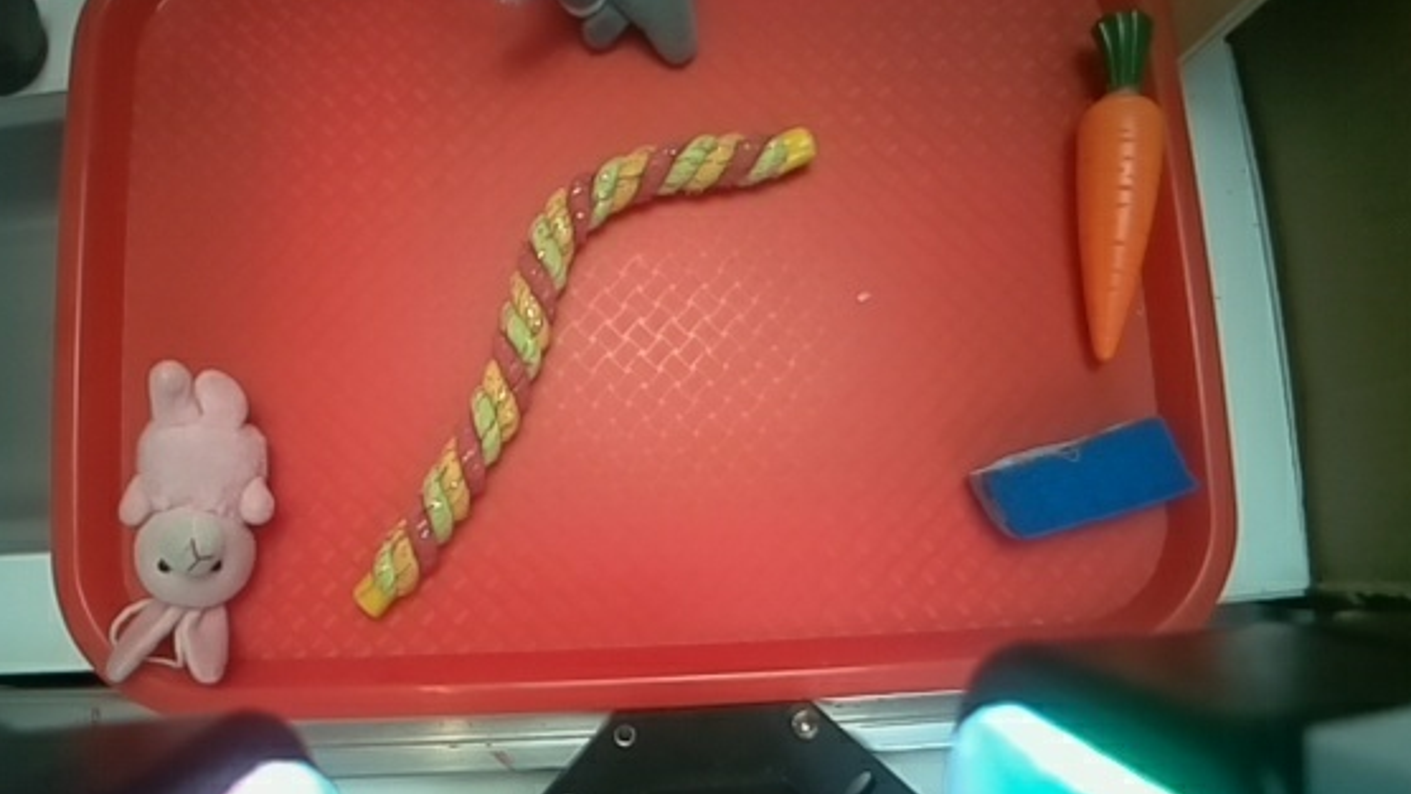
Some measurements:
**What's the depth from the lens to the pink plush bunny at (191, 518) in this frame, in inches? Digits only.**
10.5

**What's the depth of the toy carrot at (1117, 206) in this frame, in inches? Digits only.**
11.1

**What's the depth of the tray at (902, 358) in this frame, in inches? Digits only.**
11.7

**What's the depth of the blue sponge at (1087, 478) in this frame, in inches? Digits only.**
10.9

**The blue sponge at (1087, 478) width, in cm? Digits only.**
2.8

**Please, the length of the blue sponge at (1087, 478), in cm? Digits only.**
7.1

